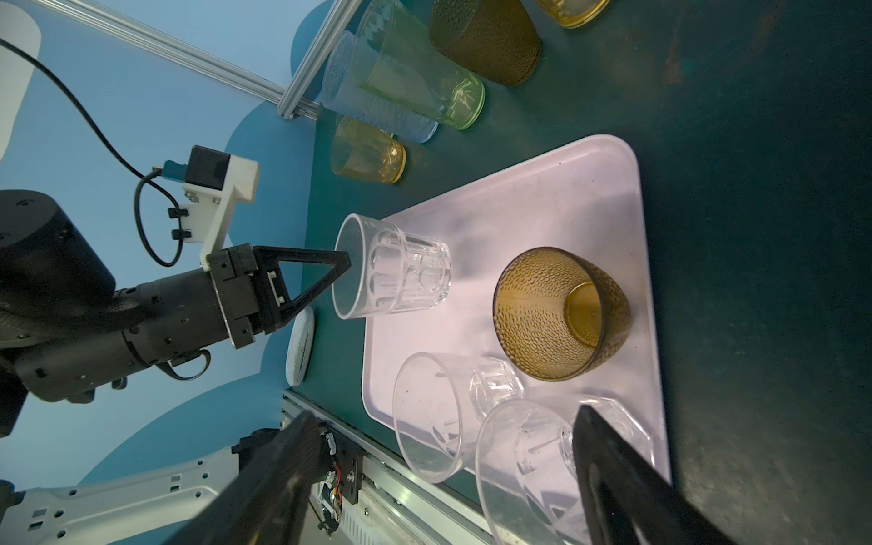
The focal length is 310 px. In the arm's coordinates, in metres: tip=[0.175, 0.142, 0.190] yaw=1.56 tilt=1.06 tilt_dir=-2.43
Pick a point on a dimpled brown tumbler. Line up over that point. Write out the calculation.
Dimpled brown tumbler: pixel (561, 307)
Spot straight below the gripper: (635, 374)
Offset right in the picture ≈ -0.044 m
Offset up in the picture ≈ 0.045 m
Picture right, in the arm's axes = (cos(yaw), sin(yaw)) = (cos(1.56), sin(1.56)) = (0.011, 1.000)
Picture up, in the arm's axes = (-sin(yaw), cos(yaw)) = (-1.000, 0.011)
Move = offset right · picture right + offset up · picture up = -0.044 · (0.011, 1.000) + 0.045 · (-1.000, 0.011) = (-0.045, -0.044) m
Goal = tip + move = (0.175, 0.142) + (-0.045, -0.044) = (0.130, 0.098) m
Distance to move = √((-0.045)² + (-0.044)²) = 0.063 m
Lined up already (within 0.02 m)? 0.063 ≥ 0.02, so no
